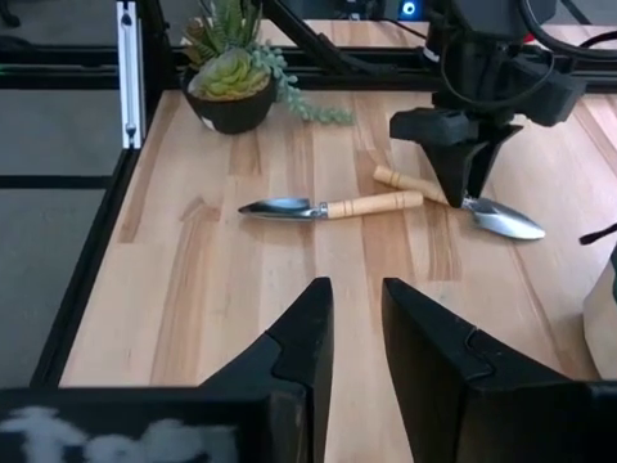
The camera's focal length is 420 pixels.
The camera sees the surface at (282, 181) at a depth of 0.431 m.
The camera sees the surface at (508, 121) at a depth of 0.346 m.
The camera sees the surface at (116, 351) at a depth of 0.321 m.
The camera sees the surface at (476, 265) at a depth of 0.368 m.
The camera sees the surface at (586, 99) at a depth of 0.521 m.
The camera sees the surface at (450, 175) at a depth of 0.376 m.
